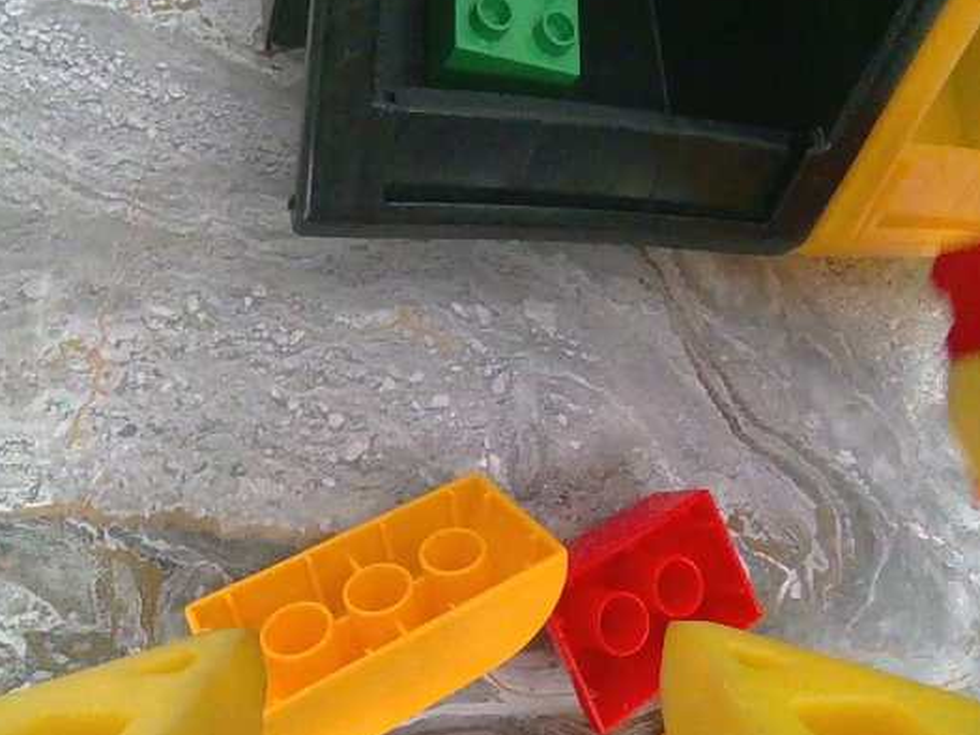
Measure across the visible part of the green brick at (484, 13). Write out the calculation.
True span: about 3.4 cm
Edges: (432, 13), (576, 13)
Span in pixels = 576 - 432 = 144 px
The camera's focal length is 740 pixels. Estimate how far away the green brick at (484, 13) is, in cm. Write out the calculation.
Distance = focal length * true span / span in pixels = 740 * 3.4 / 144 = 17.5 cm
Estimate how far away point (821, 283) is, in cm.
21.8
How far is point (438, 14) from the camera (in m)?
0.170
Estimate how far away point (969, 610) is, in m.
0.218
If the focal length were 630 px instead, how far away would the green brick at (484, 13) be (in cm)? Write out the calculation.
Distance = focal length * true span / span in pixels = 630 * 3.4 / 144 = 14.9 cm
